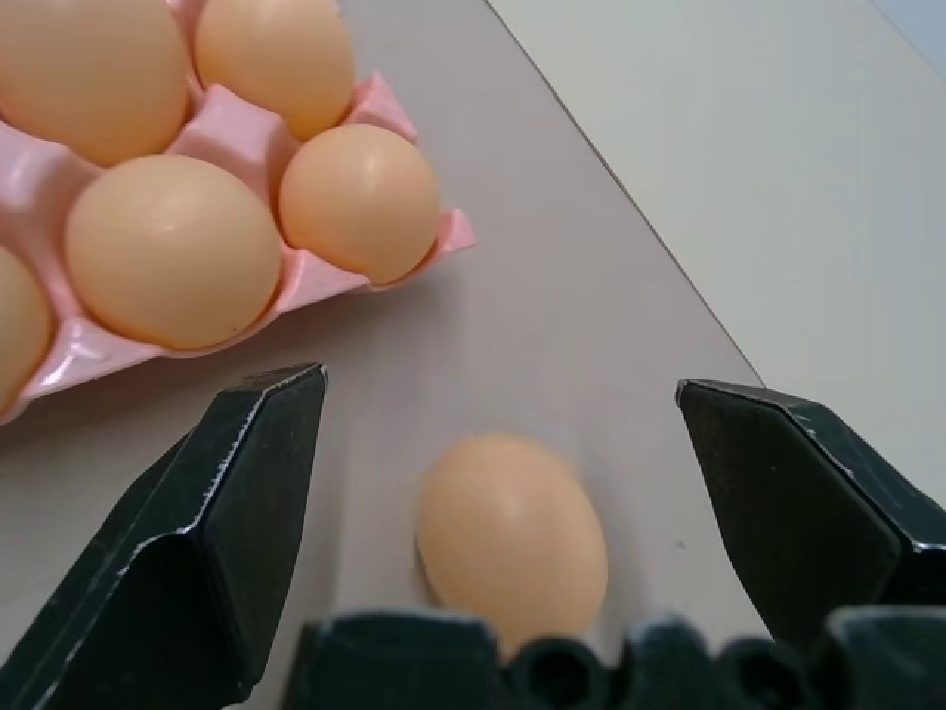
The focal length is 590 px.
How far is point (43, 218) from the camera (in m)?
0.116
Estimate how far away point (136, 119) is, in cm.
12.9
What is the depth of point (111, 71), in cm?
12.2
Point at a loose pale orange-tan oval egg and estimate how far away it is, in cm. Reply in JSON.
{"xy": [512, 534], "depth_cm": 11.8}
